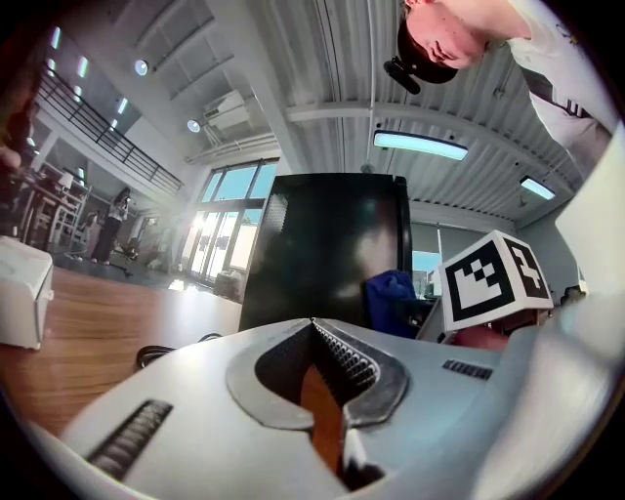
extra depth of the fridge at pixel column 322, row 245 over the cloth at pixel column 391, row 298 - 11.9 centimeters
nearer of the spot at column 402, row 222 and the spot at column 190, row 178 - the spot at column 402, row 222
measured depth of the spot at column 407, row 205 - 31.8 centimeters
more remote of the spot at column 321, row 278 and the spot at column 249, row 124 - the spot at column 249, row 124
the spot at column 350, row 148 depth value - 196.9 centimeters
